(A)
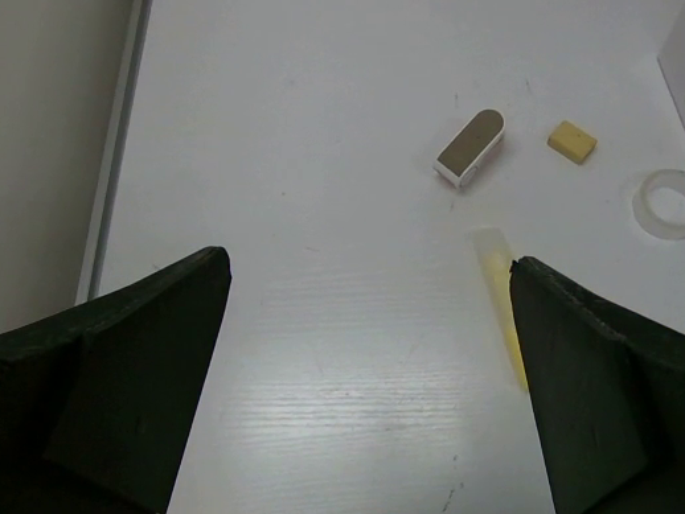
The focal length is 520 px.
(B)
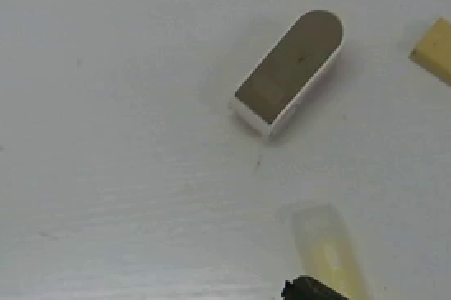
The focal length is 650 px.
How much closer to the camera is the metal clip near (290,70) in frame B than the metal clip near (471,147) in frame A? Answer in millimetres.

89 mm

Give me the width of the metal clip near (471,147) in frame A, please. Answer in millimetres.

27 mm

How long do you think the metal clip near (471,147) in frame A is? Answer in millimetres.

65 mm

